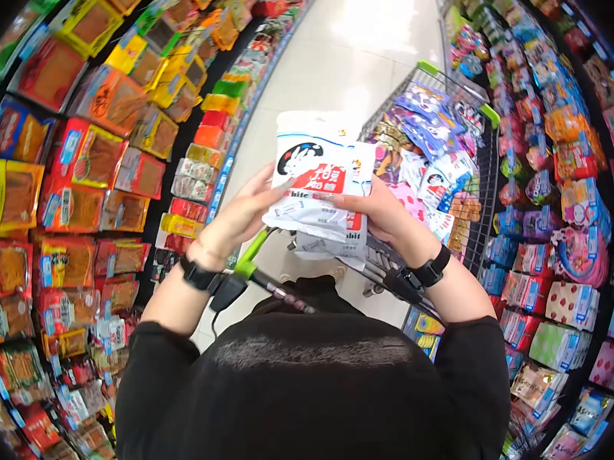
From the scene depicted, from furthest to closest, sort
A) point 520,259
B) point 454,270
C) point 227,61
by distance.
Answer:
1. point 227,61
2. point 520,259
3. point 454,270

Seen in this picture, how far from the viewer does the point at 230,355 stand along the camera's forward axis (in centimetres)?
21.9

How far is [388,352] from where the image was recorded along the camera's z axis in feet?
0.744

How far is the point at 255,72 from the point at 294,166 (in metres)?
1.398

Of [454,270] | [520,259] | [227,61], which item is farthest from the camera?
[227,61]

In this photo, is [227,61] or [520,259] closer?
[520,259]

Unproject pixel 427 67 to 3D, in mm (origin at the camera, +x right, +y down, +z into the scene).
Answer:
(448, -608, 636)

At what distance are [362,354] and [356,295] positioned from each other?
114.6cm

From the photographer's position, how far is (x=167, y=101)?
0.791 metres

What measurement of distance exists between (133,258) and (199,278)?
3.117ft

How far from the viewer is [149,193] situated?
2.968 ft

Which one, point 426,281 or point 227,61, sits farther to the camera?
point 227,61

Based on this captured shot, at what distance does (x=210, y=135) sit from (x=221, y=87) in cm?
34.0

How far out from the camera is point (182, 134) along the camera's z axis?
3.646ft

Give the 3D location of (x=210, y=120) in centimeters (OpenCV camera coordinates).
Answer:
(-55.1, -63.4, 116.6)

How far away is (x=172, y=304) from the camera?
0.285 meters

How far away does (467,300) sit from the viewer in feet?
0.928

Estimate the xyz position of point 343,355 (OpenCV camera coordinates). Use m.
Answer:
(0.039, 0.134, 0.225)

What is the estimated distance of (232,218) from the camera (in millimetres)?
299

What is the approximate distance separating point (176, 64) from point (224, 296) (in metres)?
1.076

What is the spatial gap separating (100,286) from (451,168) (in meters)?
1.456

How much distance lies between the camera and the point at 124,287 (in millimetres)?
843
